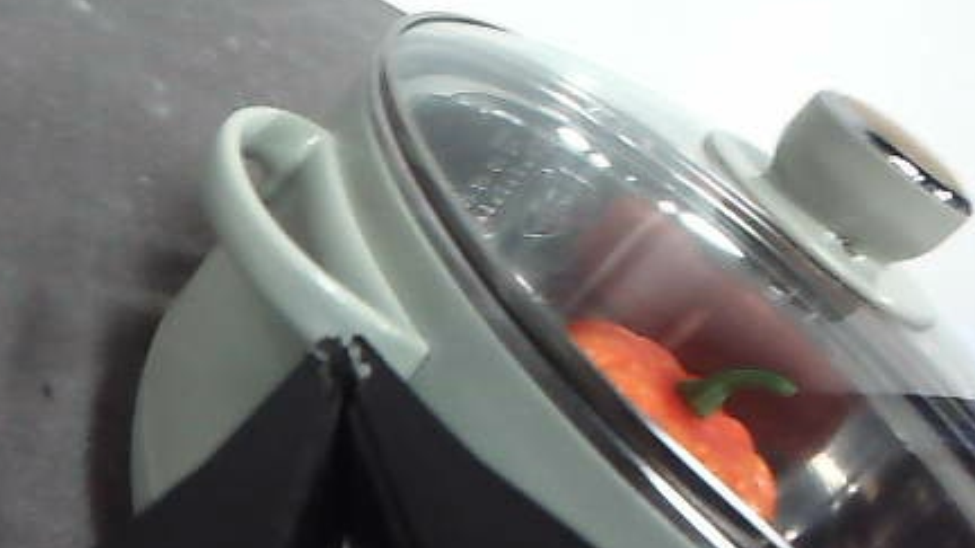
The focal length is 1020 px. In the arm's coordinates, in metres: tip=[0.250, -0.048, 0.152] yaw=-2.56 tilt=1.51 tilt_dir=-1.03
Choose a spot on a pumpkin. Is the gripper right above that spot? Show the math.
Pumpkin: at (675, 400)
Where the gripper would land: below the image
Gap right in the image ≈ 0.142 m
Gap up in the image ≈ 0.136 m
Image right, in the arm's axes = (cos(yaw), sin(yaw)) = (cos(-2.56), sin(-2.56)) = (-0.836, -0.549)
Image up, in the arm's axes = (-sin(yaw), cos(yaw)) = (0.549, -0.836)
Move = gap right × image right + gap up × image up = 0.142 × (-0.836, -0.549) + 0.136 × (0.549, -0.836) = (-0.044, -0.192) m
Goal = tip + move = (0.250, -0.048) + (-0.044, -0.192) = (0.206, -0.240) m
Distance to move = √((-0.044)² + (-0.192)²) = 0.197 m
Lined up (within 0.02 m)? 0.197 ≥ 0.02, so no
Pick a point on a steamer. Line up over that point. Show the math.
Steamer: at (283, 301)
Where the gripper would land: below the image
Gap right in the image ≈ 0.004 m
Gap up in the image ≈ 0.056 m
Image right, in the arm's axes = (cos(yaw), sin(yaw)) = (cos(-2.56), sin(-2.56)) = (-0.836, -0.549)
Image up, in the arm's axes = (-sin(yaw), cos(yaw)) = (0.549, -0.836)
Move = gap right × image right + gap up × image up = 0.004 × (-0.836, -0.549) + 0.056 × (0.549, -0.836) = (0.027, -0.049) m
Goal = tip + move = (0.250, -0.048) + (0.027, -0.049) = (0.277, -0.097) m
Distance to move = √(0.027² + (-0.049)²) = 0.056 m
Lined up to begin with (within 0.02 m)? 0.056 ≥ 0.02, so no
